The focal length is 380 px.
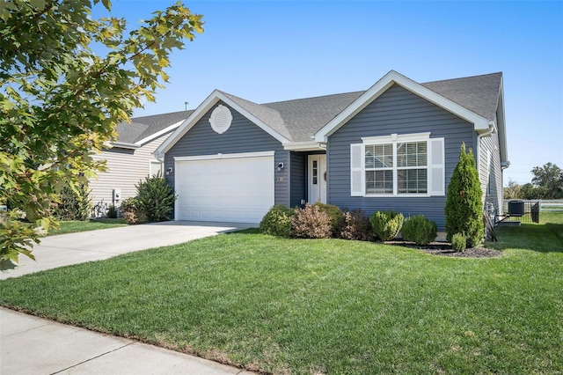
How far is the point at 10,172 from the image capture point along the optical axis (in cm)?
197

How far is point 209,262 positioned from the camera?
7191 mm

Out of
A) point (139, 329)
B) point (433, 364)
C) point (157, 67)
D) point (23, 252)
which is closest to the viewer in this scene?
point (23, 252)

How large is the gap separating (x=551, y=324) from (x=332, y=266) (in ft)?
11.1

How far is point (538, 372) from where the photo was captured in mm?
3129

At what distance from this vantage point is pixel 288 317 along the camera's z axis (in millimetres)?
4391

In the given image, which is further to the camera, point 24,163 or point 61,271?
point 61,271

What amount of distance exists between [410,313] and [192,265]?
405 cm

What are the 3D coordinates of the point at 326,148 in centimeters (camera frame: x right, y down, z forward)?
(147, -127, 1241)

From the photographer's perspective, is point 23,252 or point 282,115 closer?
point 23,252

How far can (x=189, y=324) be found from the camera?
4273 millimetres

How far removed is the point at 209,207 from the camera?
1558cm

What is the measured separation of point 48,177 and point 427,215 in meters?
10.3

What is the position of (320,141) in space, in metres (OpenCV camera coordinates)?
(1.25, -1.47, 12.23)

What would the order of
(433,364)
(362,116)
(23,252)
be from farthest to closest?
1. (362,116)
2. (433,364)
3. (23,252)

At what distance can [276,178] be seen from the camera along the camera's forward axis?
13992 millimetres

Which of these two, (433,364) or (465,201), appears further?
(465,201)

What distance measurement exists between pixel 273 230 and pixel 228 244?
2.15 m

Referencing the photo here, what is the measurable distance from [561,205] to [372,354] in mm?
25870

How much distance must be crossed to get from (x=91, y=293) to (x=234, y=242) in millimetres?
4285

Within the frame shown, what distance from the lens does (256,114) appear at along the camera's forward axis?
14.4 meters

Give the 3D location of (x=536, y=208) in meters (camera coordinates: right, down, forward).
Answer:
(10.78, 0.88, 16.23)

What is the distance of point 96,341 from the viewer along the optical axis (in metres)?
3.99
